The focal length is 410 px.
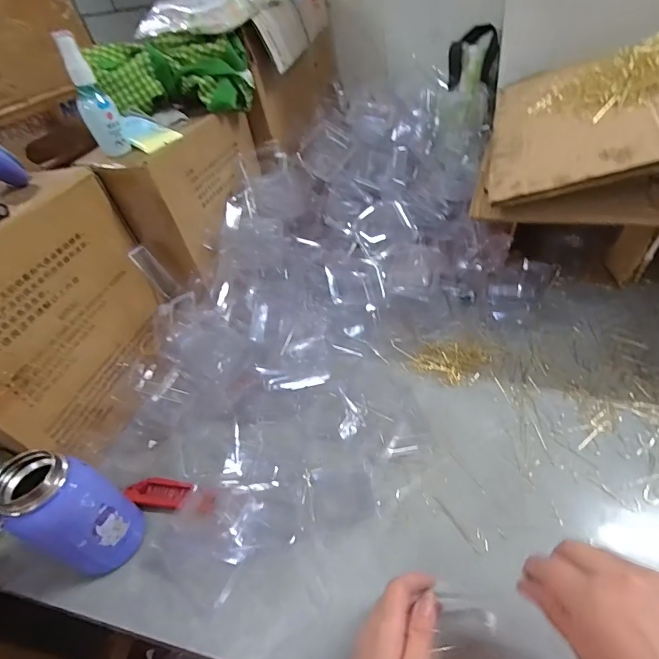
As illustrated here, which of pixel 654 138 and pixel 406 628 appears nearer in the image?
pixel 406 628

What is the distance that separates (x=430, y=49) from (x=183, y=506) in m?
0.96

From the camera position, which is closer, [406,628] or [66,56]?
[406,628]

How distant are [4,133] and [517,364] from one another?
0.79 m

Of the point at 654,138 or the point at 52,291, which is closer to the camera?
the point at 654,138

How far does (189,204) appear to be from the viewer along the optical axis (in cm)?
60.9

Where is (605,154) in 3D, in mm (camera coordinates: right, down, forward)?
(301, -188, 433)

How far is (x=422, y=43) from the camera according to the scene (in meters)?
0.88

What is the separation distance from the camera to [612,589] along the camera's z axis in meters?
0.21

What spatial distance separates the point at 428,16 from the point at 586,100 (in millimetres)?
484

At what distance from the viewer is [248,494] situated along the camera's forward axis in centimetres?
45.0

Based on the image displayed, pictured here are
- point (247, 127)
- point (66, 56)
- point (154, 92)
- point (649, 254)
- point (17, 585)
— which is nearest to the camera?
point (17, 585)

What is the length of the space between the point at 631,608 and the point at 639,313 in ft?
1.68

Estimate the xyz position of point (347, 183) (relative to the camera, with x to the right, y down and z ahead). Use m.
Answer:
(0.033, -0.235, 0.690)

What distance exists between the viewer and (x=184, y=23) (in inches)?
24.47

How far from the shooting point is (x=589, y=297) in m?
0.61

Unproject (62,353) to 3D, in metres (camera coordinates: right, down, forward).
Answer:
(-0.305, 0.032, 0.502)

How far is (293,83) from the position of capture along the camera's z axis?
0.79m

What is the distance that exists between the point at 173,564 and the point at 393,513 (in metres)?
0.23

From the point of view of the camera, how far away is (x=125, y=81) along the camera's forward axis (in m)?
0.62

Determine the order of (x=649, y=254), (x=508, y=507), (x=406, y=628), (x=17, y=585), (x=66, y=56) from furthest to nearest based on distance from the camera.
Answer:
(x=649, y=254), (x=66, y=56), (x=17, y=585), (x=508, y=507), (x=406, y=628)

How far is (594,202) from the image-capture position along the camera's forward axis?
1.494ft

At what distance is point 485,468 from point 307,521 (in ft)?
0.67
